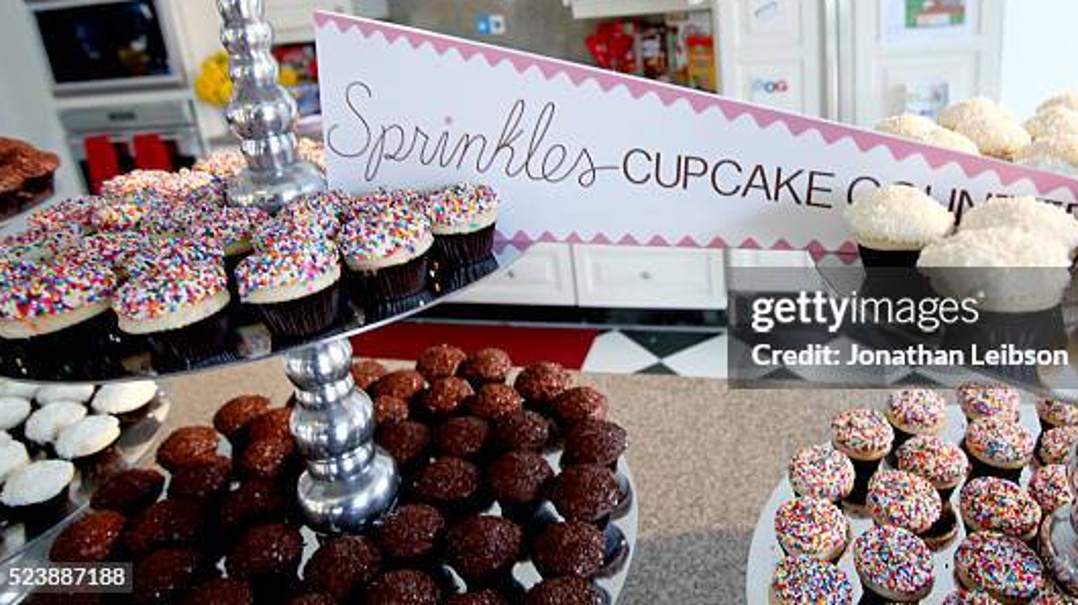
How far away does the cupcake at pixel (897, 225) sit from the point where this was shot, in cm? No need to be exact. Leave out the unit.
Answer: 57
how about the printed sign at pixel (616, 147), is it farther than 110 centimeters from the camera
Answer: no
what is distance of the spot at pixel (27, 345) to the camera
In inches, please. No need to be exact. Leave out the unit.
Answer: 26
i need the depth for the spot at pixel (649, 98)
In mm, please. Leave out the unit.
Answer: 645
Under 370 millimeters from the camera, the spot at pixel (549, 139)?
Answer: no
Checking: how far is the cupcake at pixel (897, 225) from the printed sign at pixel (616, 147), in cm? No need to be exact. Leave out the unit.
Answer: 20
